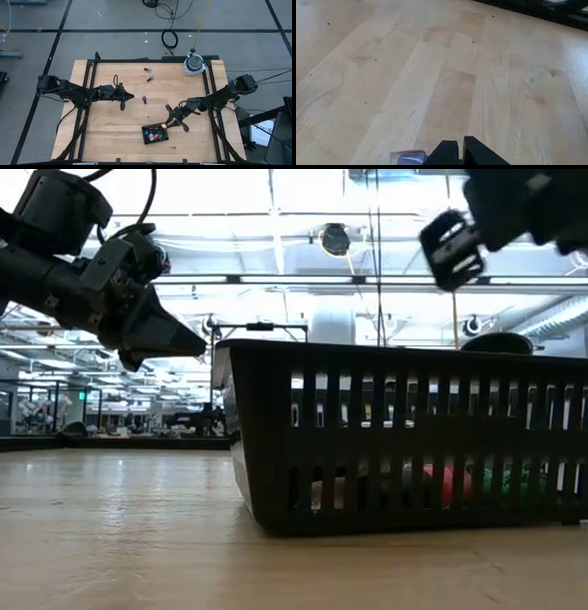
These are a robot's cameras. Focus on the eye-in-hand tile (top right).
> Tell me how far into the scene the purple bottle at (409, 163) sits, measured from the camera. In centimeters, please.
about 21.4 cm
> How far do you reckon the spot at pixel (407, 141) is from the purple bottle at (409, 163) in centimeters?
about 3.8 cm
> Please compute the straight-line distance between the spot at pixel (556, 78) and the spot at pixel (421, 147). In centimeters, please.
about 25.5 cm
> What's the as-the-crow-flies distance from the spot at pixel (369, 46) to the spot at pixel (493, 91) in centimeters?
about 17.9 cm
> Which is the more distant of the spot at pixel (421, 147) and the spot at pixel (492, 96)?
the spot at pixel (492, 96)
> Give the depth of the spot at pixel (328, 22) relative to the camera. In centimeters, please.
about 39.7 cm
